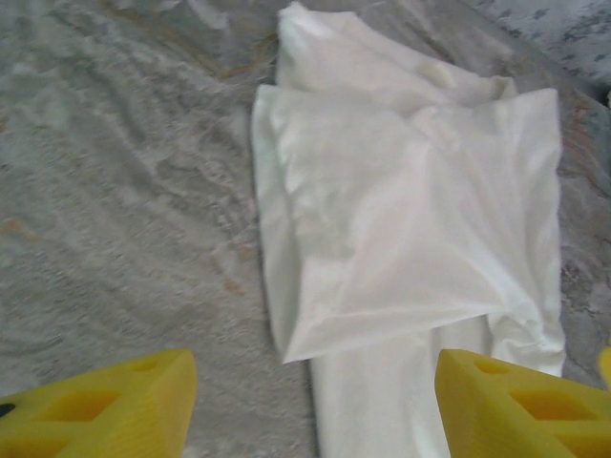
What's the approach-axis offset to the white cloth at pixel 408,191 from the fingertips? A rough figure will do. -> 0.15 meters
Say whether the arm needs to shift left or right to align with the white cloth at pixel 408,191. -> right
